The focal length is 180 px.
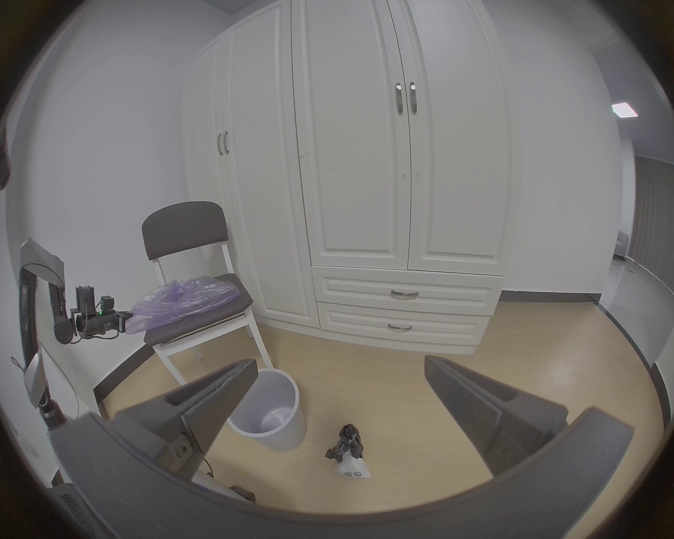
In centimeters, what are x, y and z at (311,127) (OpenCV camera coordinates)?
(-9.2, -51.5, 55.4)

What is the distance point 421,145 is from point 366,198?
0.26 m

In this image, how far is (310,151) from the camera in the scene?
0.59m

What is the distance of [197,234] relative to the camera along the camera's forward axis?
68.0 centimetres

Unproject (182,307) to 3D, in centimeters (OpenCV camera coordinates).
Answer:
(-47.4, 11.6, 45.1)

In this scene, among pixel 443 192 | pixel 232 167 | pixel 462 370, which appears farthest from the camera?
pixel 232 167

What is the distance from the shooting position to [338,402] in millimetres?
627

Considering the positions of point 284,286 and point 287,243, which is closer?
point 287,243

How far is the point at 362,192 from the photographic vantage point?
603 mm

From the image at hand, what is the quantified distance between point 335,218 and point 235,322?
0.52m

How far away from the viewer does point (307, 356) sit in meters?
0.86

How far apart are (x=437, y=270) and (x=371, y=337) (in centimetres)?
45.2

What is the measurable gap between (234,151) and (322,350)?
1057mm

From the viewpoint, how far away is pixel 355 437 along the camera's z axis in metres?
0.39

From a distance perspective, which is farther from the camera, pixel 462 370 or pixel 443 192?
pixel 443 192

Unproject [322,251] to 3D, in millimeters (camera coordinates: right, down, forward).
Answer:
(-60, -78, 747)

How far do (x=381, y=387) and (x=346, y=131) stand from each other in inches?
38.82

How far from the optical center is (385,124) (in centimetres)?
48.5

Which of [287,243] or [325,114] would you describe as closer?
[325,114]

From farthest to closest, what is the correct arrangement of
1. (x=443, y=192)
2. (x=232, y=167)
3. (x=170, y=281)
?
(x=170, y=281)
(x=232, y=167)
(x=443, y=192)

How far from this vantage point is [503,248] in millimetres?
512

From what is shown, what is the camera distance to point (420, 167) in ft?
1.68

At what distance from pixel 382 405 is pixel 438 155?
2.989 feet
